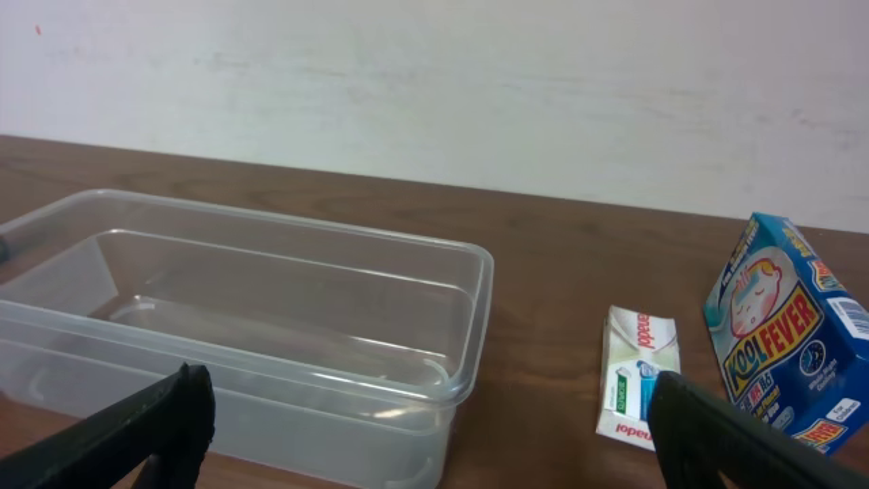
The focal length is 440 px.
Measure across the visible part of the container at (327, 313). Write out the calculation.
True size ≈ 15.8 cm
Edges: (216, 450), (253, 211)
Apparent size = √((253 - 216)² + (450 - 211)²) = 242 px
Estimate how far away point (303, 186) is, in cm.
60.1
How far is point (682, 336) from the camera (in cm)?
37.5
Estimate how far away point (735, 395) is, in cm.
31.0
